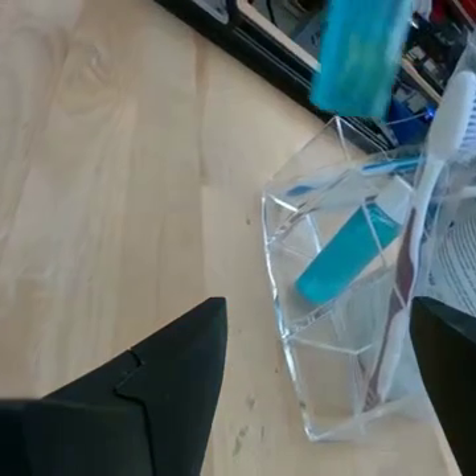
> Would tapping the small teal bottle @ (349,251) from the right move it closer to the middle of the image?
Yes
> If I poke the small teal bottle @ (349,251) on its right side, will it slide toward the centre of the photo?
Yes
